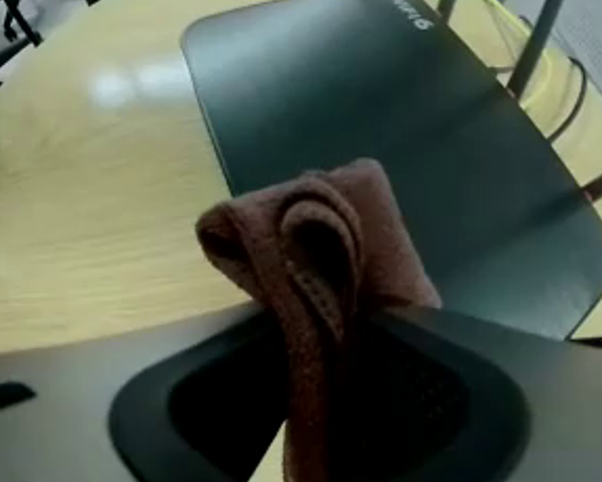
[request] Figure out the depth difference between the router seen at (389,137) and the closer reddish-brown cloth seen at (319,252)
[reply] Just about 50 mm.
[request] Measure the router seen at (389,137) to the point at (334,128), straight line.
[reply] Best guess: 29 mm.
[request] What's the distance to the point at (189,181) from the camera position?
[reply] 186 mm.
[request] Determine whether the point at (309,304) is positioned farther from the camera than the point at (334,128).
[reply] no
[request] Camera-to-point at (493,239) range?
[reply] Looks like 141 mm.
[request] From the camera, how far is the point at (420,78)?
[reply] Close to 158 mm.
